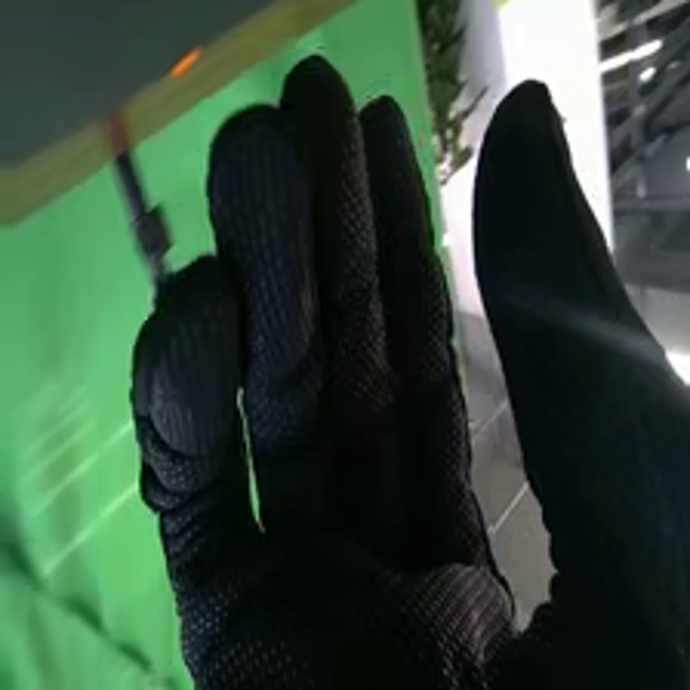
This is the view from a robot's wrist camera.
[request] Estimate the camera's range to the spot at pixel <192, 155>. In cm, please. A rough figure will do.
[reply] About 117 centimeters from the camera.
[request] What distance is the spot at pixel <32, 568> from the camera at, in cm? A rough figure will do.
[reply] The spot at pixel <32, 568> sits about 108 centimeters away.
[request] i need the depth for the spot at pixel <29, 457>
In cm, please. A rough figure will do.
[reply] The depth is 105 centimeters.
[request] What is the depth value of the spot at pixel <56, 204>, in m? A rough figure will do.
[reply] I'd say 1.02 meters.
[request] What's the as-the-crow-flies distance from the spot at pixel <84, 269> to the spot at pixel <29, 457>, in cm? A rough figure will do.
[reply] About 36 centimeters apart.
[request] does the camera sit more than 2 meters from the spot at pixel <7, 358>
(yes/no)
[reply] No
